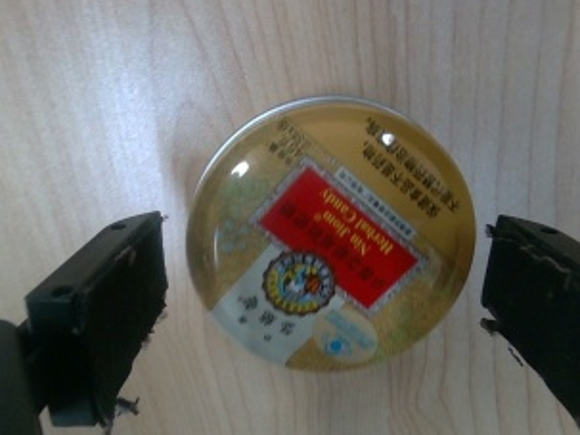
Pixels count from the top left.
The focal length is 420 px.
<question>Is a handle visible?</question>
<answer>No.</answer>
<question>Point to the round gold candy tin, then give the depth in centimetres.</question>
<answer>(x=335, y=234), 9.8 centimeters</answer>
